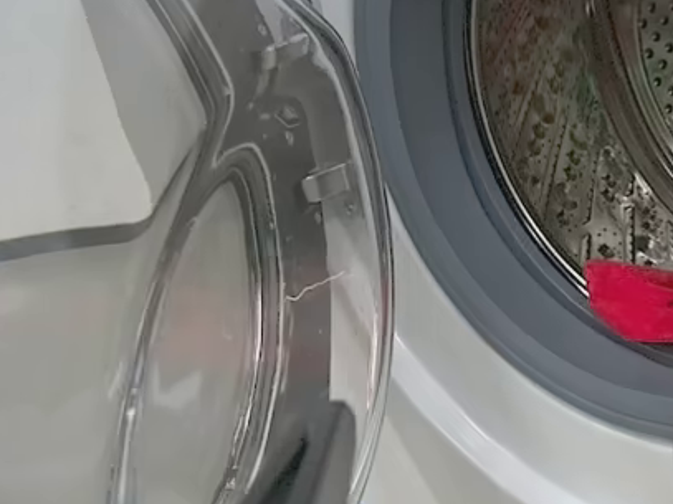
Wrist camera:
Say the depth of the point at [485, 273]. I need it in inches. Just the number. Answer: 19.2
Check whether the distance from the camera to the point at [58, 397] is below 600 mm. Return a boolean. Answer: true
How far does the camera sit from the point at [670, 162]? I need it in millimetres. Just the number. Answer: 759
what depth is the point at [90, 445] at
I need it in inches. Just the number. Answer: 10.1
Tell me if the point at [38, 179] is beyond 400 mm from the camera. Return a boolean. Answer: false
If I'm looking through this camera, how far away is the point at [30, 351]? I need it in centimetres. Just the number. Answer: 24.6
